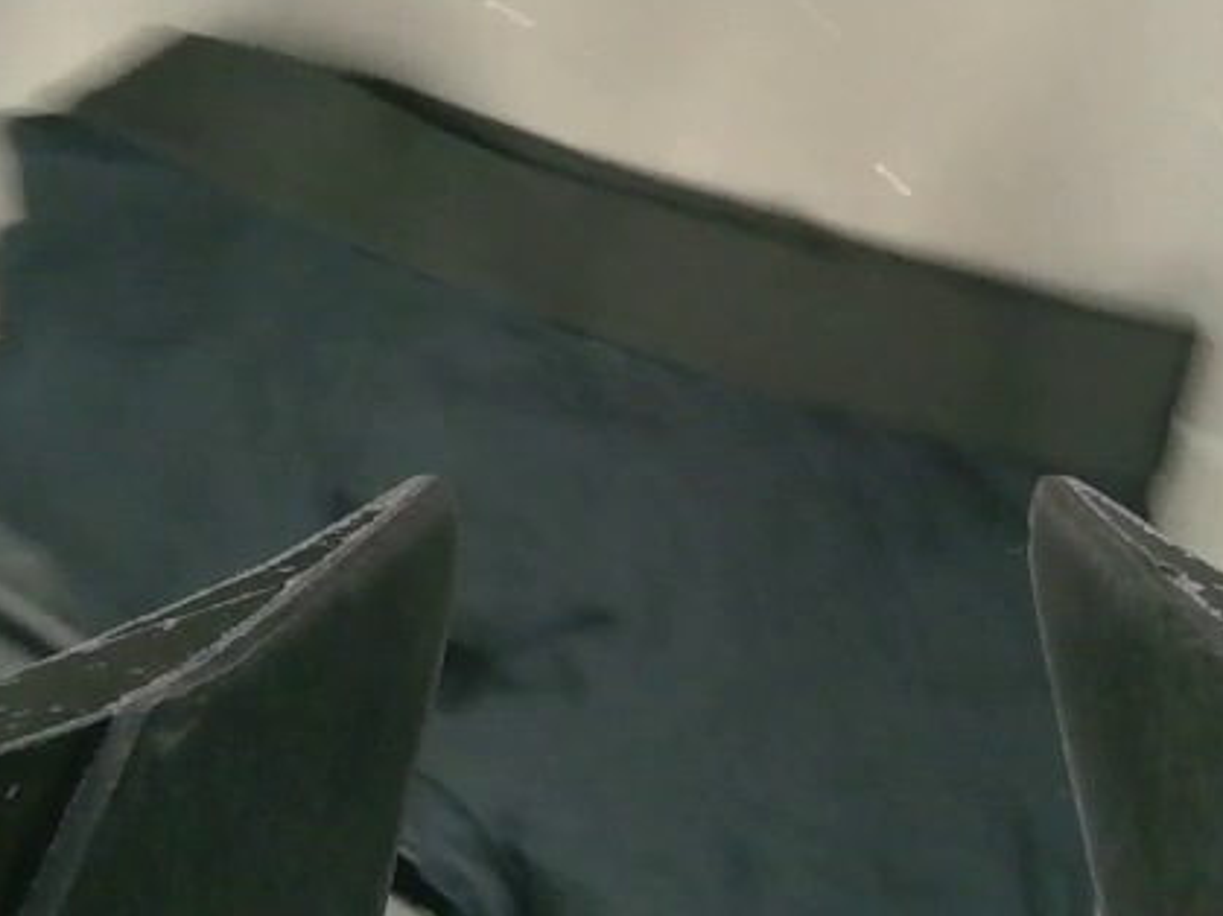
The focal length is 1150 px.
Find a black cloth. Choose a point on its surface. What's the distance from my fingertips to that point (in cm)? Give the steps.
Where the fingertips would meet: pixel (741, 500), depth ≈ 14.9 cm
Black cloth: pixel (742, 751), depth ≈ 30.5 cm
Forward = object depth - fingertip depth = 30.5 - 14.9 = 15.6 cm
Right of the fingertips ≈ -0.4 cm
Down from the fingertips ≈ 8.8 cm
Distance = √(forward² + right² + down²) = √(15.6² + (-0.4)² + 8.8²) = 17.9 cm
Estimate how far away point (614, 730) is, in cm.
31.4
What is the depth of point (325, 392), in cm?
33.0
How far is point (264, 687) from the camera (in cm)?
8.9
